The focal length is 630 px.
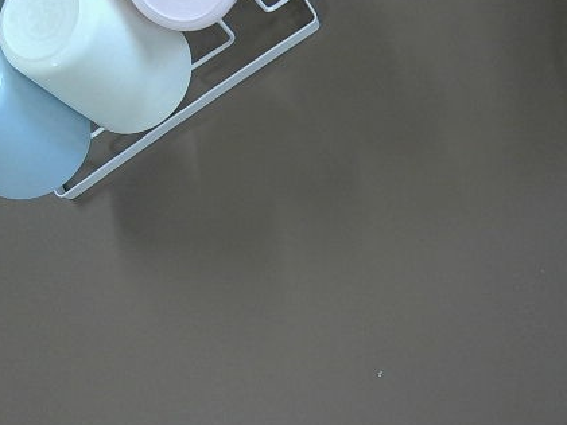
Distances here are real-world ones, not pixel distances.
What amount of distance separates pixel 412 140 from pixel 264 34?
0.130 m

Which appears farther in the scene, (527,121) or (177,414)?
(177,414)

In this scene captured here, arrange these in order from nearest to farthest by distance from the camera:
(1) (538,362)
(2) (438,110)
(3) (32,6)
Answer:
1. (3) (32,6)
2. (1) (538,362)
3. (2) (438,110)

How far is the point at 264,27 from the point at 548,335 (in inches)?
11.09

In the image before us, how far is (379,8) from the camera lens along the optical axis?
1.411 feet

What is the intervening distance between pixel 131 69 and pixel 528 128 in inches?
9.90

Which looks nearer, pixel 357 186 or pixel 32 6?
pixel 32 6

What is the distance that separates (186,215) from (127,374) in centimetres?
11.8

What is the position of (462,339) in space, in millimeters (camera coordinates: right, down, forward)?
(115, 82, 400)

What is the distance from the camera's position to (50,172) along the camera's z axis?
0.361 m

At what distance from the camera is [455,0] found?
1.377 ft

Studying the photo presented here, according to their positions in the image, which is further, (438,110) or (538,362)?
(438,110)

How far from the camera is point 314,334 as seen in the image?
1.379ft

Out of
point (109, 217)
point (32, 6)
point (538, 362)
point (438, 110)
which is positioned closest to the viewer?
point (32, 6)

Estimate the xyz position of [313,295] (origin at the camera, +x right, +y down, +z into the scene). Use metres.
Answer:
(0.020, 0.056, 0.423)

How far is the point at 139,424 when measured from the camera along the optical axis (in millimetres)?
440

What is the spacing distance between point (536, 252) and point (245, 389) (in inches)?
8.34

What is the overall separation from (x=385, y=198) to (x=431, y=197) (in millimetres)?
30

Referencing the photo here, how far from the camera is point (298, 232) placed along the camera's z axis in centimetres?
42.9

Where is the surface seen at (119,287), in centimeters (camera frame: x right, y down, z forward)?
(-11.7, 5.3, 45.2)

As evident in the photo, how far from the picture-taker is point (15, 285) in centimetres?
47.0

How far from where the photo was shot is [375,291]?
1.359ft

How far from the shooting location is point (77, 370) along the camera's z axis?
17.85 inches
